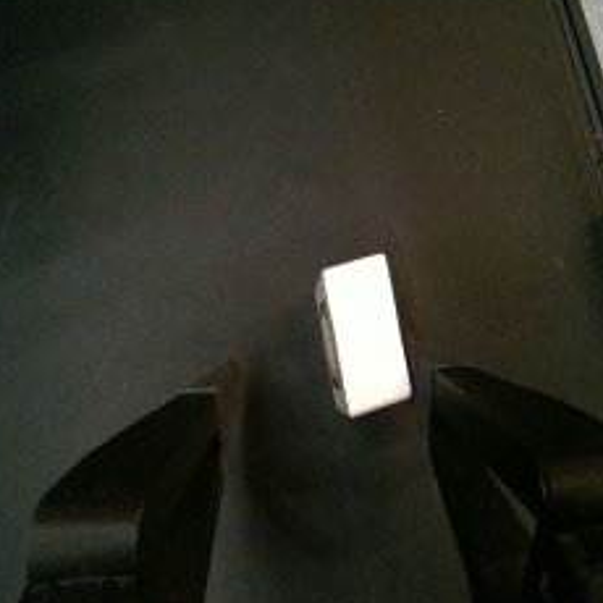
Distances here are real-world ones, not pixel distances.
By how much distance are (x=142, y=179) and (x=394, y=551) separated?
157 millimetres

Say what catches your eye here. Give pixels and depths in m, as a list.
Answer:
- bare black bench (135,148): 0.176 m

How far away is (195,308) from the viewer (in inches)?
6.79

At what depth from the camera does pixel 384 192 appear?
0.18 m

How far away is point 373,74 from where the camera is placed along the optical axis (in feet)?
0.60

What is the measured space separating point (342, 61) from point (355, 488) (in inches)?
5.48

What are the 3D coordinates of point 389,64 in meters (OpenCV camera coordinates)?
(0.040, -0.080, 0.183)

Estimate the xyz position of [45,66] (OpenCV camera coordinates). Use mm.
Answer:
(-109, -75, 177)

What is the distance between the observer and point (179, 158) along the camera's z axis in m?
0.18

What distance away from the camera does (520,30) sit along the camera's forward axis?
7.36 inches

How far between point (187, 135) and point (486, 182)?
13.2 centimetres

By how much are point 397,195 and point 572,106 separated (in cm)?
9.1

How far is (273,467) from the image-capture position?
0.17m

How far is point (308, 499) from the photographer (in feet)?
0.55

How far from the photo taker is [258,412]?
0.17 meters
